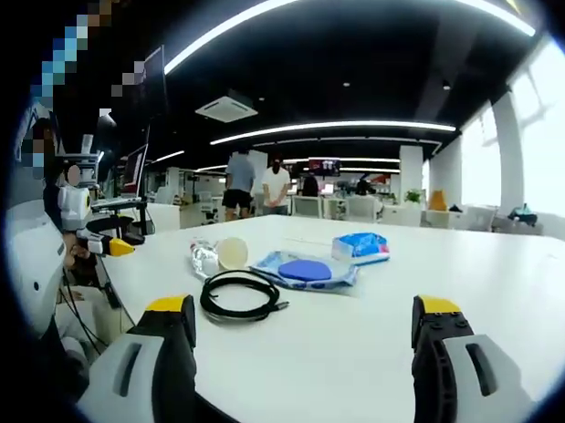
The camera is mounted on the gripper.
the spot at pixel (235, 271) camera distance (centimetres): 34.7
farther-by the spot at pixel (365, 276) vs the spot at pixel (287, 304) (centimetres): 9.7
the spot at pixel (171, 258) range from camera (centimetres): 44.0
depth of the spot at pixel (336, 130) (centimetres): 438.7
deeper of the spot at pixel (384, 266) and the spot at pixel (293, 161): spot at pixel (293, 161)
